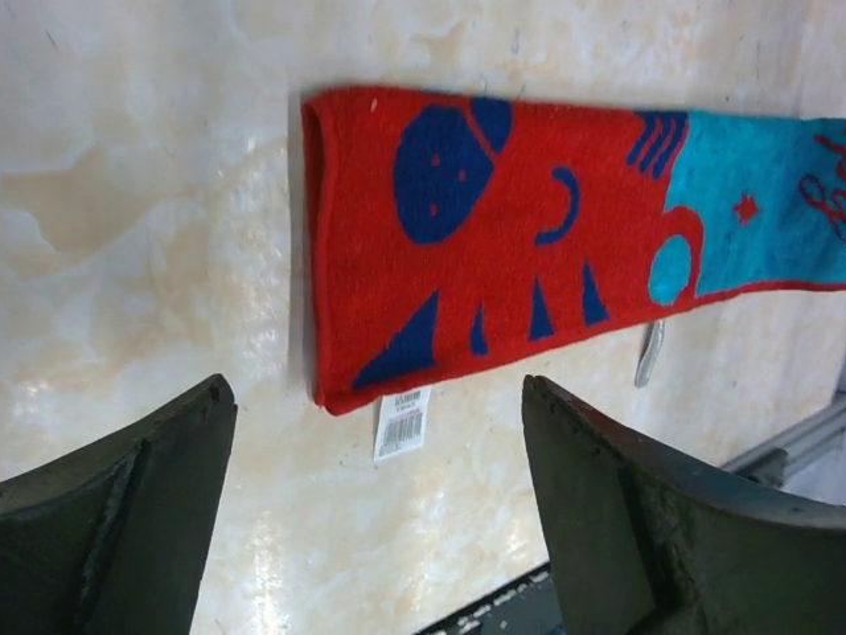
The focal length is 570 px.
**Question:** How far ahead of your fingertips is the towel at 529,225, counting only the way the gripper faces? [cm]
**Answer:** 12.9 cm along the approach axis.

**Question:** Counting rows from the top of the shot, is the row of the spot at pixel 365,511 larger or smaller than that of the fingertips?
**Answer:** The row number is larger for the spot at pixel 365,511.

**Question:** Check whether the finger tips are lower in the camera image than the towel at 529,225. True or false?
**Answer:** True.

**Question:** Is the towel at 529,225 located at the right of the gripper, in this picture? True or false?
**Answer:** true

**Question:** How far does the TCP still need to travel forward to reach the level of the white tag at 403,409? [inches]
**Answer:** Something like 2.3 in.

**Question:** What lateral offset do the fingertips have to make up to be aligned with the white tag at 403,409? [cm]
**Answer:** Something like 1.3 cm right.

